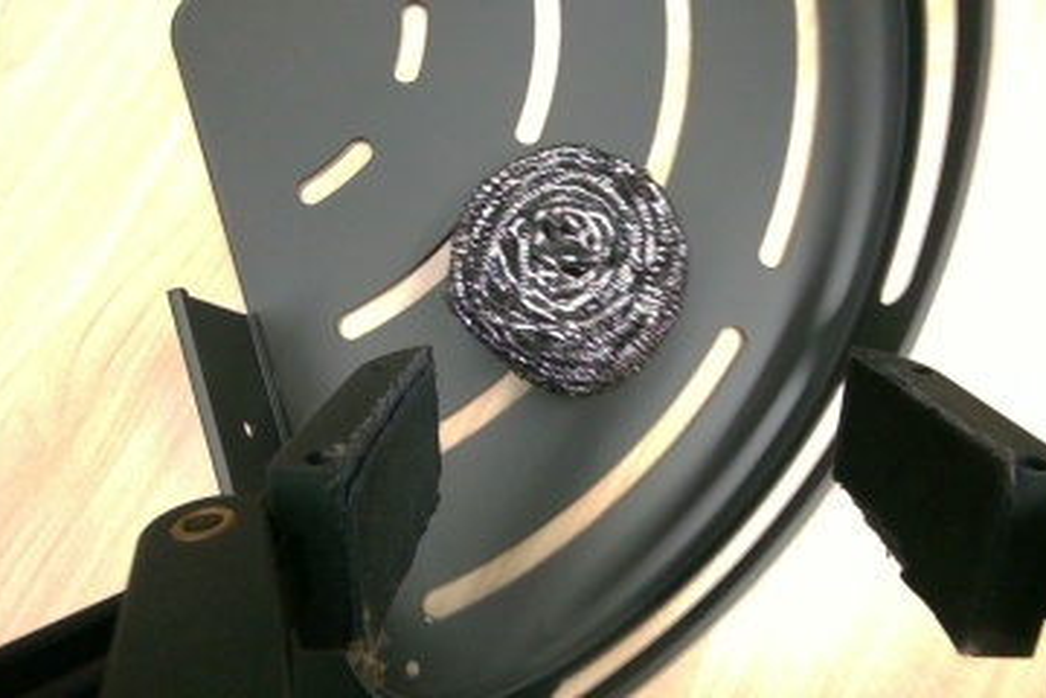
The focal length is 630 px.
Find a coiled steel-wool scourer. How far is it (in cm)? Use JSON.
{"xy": [568, 239], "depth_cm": 14.3}
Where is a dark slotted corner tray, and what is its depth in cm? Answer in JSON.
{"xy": [294, 94], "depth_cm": 18.6}
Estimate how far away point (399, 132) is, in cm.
18.6
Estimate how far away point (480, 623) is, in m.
0.174
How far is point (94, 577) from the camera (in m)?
0.172
